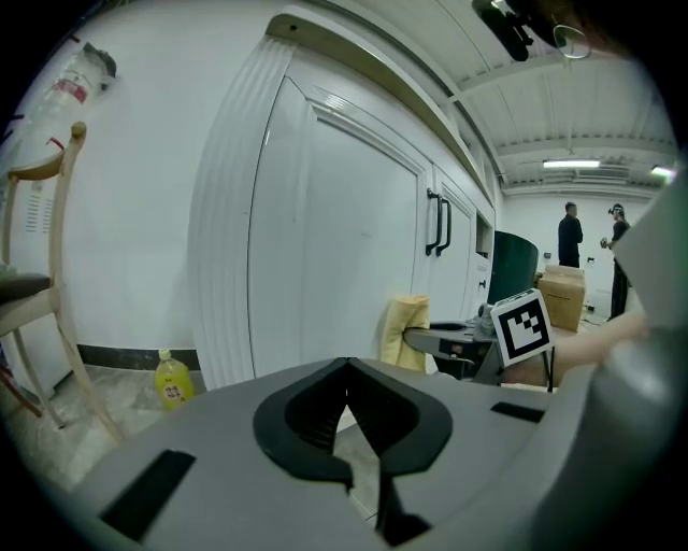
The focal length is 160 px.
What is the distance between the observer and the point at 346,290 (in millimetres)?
191

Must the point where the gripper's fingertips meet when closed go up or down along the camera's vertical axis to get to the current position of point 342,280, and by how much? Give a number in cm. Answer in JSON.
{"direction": "up", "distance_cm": 4.9}

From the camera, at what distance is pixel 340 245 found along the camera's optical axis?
17.9 centimetres

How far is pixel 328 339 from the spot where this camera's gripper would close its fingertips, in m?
0.082

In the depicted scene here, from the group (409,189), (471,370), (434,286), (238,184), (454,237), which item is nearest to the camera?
(238,184)

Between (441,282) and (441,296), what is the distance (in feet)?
0.110

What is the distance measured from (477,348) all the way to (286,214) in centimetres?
26.2

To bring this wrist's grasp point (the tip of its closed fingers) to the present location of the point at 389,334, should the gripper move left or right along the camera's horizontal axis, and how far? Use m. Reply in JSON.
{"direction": "right", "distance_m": 0.060}

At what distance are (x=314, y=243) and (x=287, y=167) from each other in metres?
0.080

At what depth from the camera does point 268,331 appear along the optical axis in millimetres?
143

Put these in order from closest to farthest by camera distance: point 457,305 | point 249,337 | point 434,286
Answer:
1. point 249,337
2. point 434,286
3. point 457,305

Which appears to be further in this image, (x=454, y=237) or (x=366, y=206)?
(x=454, y=237)

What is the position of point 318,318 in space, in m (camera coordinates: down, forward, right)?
(0.046, 0.174, -0.029)

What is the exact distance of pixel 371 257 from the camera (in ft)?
0.676

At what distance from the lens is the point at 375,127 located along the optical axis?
0.591 ft

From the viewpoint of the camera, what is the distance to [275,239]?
0.452ft

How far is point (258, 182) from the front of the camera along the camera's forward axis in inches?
4.77

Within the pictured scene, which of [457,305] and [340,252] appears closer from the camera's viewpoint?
[340,252]

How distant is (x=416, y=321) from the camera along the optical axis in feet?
0.742

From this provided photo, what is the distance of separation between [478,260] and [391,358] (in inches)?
19.95

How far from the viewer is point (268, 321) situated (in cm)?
14.2

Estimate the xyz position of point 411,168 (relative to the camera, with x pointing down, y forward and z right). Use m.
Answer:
(-0.181, 0.231, 0.111)

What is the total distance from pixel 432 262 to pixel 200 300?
0.343 metres

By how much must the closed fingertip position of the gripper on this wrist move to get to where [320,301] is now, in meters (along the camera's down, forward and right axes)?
(-0.026, 0.064, -0.034)

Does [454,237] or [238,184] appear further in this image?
[454,237]

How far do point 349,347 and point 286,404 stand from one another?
15.9 cm

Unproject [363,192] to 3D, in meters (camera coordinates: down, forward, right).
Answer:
(-0.105, 0.187, 0.024)
